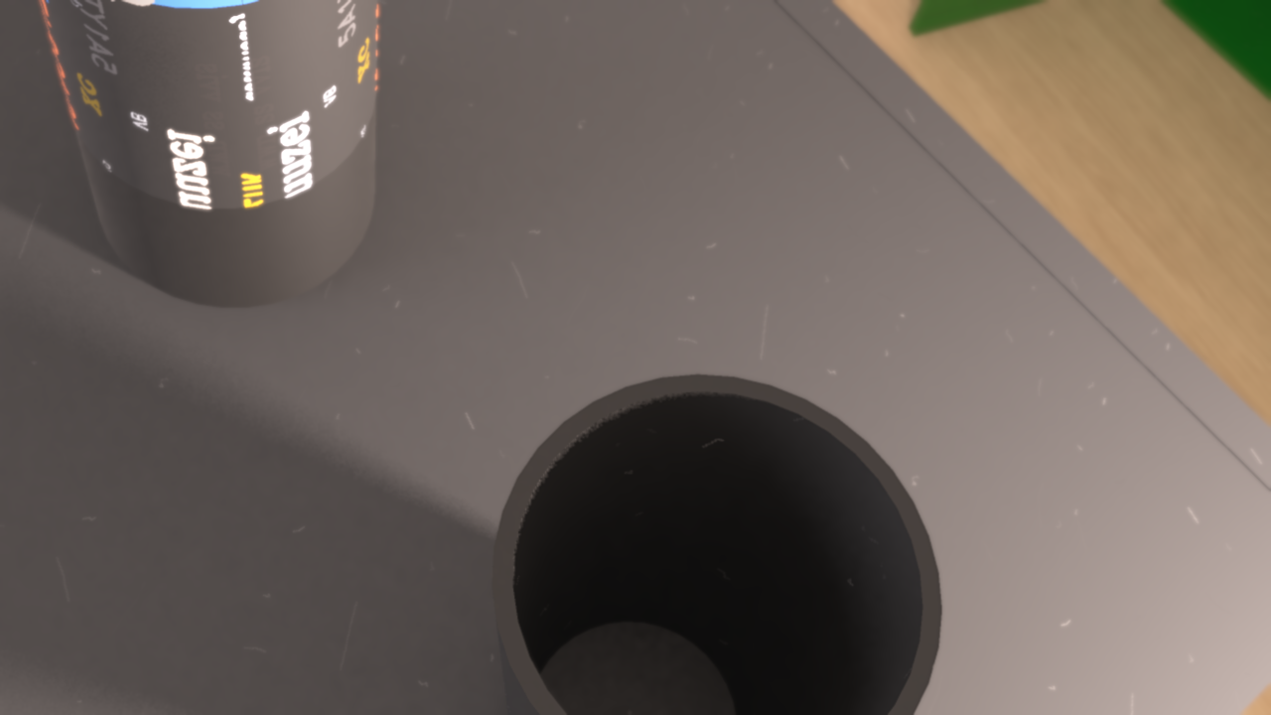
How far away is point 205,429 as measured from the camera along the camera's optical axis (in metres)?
0.33

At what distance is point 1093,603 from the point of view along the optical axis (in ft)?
1.11

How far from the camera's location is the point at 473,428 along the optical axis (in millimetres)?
336

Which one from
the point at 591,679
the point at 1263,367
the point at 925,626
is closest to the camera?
the point at 925,626

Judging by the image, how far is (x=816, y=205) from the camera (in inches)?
14.79

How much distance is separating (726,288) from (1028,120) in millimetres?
1481

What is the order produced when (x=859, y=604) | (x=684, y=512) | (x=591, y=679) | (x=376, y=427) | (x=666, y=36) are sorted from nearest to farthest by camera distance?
(x=859, y=604)
(x=684, y=512)
(x=591, y=679)
(x=376, y=427)
(x=666, y=36)

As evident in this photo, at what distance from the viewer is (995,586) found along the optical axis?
338mm

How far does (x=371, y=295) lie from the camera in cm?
34.7

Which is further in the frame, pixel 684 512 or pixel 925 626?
pixel 684 512

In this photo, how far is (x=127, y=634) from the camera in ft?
1.00

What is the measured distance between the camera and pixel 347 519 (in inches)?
12.71

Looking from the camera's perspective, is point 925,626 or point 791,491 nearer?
point 925,626

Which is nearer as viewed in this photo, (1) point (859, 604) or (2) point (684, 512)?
(1) point (859, 604)

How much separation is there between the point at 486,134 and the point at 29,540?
135mm

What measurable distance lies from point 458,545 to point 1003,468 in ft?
0.40

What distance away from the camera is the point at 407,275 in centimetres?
35.0

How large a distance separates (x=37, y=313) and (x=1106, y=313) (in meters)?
0.24

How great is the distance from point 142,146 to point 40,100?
82mm

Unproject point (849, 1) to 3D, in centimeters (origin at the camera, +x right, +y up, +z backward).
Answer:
(24.2, 40.3, -180.1)

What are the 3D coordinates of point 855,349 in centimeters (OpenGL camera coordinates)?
(5.0, 0.2, -35.9)

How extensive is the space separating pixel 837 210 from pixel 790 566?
0.12m

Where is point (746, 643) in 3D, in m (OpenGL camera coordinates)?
(0.021, -0.054, -0.302)
